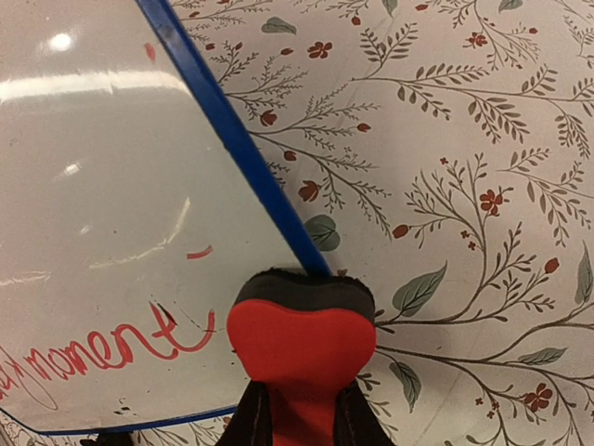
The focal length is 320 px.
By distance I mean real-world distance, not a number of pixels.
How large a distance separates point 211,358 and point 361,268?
82 millimetres

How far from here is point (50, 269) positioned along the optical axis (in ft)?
0.294

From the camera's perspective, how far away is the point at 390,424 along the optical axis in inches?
5.08

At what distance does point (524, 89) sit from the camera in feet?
0.482

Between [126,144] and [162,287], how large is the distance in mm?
47

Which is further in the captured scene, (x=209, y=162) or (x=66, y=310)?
(x=66, y=310)

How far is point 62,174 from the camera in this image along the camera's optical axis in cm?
7.5

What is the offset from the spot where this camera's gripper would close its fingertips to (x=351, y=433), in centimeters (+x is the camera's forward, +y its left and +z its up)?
(-3.1, -1.1, 0.3)

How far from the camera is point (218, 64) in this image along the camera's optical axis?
0.692 ft

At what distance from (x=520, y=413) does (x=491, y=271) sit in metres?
0.077

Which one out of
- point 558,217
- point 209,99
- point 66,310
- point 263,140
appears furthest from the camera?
point 263,140

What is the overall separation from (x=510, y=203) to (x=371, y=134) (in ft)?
0.276

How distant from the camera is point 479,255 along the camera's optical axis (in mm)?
137

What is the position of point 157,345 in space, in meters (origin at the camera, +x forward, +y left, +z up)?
(0.107, 0.054, -0.047)

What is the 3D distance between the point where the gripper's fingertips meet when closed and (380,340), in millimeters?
61

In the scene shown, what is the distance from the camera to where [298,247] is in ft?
0.290

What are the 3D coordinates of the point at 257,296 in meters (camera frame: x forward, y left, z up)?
(0.076, 0.010, -0.018)

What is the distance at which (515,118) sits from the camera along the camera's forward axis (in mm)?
145

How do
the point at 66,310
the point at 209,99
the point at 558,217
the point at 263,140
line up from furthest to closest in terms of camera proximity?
the point at 263,140 > the point at 558,217 > the point at 66,310 > the point at 209,99

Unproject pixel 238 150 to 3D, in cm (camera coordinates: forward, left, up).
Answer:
(7.5, 1.5, 1.7)

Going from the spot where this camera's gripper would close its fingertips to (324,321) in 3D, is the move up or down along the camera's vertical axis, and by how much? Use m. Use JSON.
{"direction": "up", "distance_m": 0.029}

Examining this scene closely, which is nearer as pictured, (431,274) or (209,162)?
(209,162)

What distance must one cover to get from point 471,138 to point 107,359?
0.209 m

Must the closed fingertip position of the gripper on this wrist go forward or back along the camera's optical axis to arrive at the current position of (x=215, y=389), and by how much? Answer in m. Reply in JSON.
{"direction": "forward", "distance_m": 0.026}

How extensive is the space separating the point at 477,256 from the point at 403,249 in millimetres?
38

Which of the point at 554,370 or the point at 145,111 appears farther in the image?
the point at 554,370

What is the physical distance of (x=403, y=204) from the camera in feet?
0.502
